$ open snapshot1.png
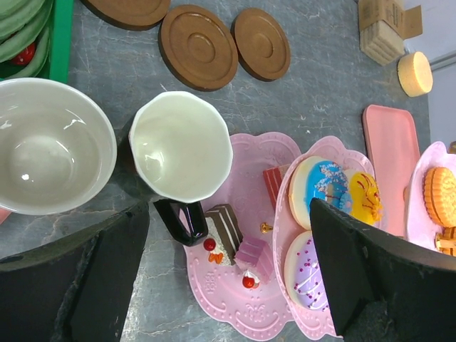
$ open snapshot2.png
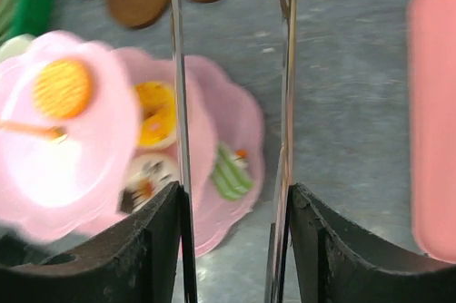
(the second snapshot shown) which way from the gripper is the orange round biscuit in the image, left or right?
left
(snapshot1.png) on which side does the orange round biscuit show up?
right
